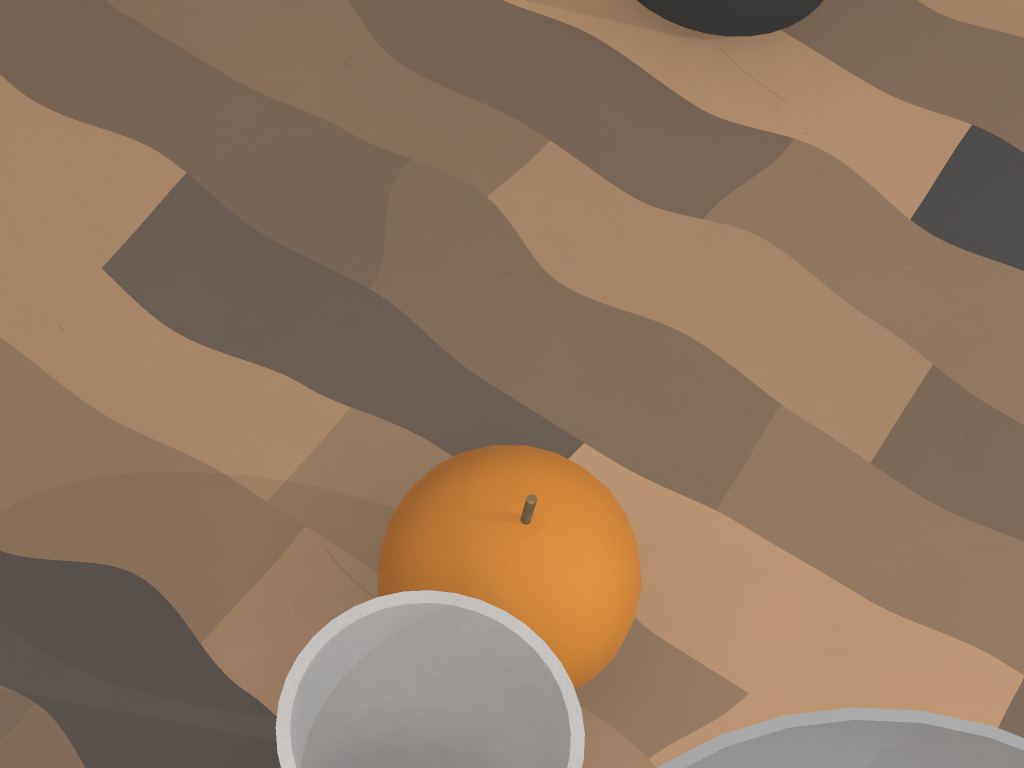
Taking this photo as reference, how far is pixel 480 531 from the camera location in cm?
54.1

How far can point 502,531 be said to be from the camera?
0.541m

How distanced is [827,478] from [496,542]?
12.5cm

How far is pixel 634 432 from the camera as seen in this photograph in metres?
0.627

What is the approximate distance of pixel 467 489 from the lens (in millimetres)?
548

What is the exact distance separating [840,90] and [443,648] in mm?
255

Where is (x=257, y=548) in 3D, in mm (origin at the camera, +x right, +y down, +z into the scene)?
(-65, 42, 595)

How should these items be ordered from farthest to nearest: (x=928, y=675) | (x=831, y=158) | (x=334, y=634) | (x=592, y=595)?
(x=831, y=158) → (x=928, y=675) → (x=592, y=595) → (x=334, y=634)

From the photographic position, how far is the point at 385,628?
513 mm

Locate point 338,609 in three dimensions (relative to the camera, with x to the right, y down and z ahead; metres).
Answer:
(-0.044, 0.057, 0.589)

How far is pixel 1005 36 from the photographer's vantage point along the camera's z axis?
2.353 ft

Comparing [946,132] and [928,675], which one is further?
[946,132]

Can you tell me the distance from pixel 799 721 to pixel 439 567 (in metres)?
0.089

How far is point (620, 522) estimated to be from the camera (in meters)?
0.557

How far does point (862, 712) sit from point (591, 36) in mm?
251

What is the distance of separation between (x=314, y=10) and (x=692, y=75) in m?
0.113

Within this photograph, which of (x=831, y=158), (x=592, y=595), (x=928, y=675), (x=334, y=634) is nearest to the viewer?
(x=334, y=634)

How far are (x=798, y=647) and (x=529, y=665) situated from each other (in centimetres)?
11.4

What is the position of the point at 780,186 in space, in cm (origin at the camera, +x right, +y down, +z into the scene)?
(7.7, -5.7, 67.6)

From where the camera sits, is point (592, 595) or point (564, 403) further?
point (564, 403)

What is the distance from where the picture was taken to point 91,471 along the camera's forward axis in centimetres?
60.0

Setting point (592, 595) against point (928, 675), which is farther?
point (928, 675)

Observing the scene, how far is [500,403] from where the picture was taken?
62.7 centimetres
